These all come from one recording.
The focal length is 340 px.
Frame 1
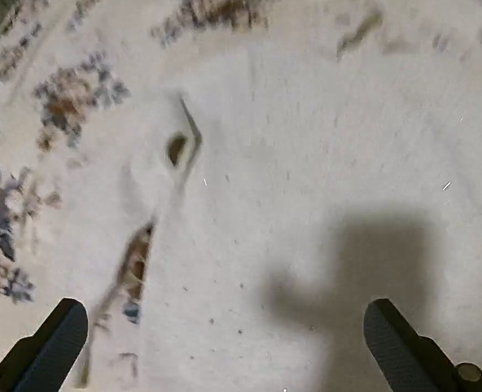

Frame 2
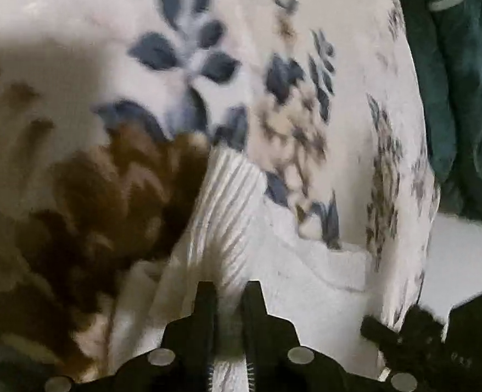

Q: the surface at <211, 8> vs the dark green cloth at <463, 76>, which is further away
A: dark green cloth at <463, 76>
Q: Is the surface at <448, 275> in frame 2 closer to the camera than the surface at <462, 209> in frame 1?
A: No.
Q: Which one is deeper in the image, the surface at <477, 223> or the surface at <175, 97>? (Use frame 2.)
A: surface at <477, 223>
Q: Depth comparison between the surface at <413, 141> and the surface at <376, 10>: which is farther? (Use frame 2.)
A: surface at <413, 141>
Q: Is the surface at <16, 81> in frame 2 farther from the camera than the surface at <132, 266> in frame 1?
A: No.
